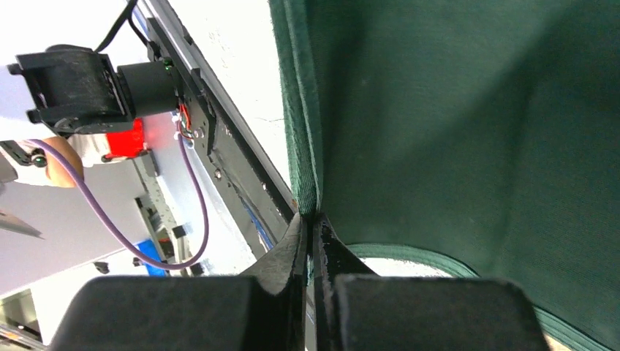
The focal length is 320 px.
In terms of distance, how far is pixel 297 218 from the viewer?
5.17 inches

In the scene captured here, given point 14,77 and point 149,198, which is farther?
point 149,198

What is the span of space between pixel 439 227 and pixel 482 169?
0.135 ft

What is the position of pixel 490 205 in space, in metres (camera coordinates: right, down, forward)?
(0.080, 0.012, 0.142)

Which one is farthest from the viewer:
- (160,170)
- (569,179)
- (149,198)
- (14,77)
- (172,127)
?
(149,198)

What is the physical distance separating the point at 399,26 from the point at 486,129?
0.06 metres

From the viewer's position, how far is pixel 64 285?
258.4cm

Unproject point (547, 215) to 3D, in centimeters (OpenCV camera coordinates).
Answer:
(9.3, 1.4, 12.4)

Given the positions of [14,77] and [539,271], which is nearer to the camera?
[539,271]

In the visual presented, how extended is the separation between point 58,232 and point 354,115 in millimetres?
2335

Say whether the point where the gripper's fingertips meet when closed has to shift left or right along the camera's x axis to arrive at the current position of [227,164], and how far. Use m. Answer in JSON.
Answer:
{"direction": "left", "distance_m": 0.100}

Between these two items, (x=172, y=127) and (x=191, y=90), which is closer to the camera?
(x=191, y=90)

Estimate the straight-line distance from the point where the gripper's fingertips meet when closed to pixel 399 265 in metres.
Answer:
0.08

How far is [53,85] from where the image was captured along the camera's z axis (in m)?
0.31

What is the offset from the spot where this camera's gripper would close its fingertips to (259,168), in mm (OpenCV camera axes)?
(-51, -29, 161)

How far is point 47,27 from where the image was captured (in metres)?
0.55

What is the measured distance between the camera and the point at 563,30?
0.10 metres

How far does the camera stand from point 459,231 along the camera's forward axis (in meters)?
0.16

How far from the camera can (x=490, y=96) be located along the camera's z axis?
12.7 cm

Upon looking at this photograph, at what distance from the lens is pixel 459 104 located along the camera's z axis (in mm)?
138

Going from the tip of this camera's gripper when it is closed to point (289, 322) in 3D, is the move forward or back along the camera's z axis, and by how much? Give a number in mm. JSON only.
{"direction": "back", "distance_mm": 96}

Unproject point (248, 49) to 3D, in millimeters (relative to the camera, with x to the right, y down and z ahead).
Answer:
(-51, -102, 248)

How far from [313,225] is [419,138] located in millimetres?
74

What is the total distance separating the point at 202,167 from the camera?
448 mm

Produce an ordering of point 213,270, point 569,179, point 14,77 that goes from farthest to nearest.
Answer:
1. point 213,270
2. point 14,77
3. point 569,179

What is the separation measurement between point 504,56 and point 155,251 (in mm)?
2321

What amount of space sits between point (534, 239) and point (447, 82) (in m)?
0.08
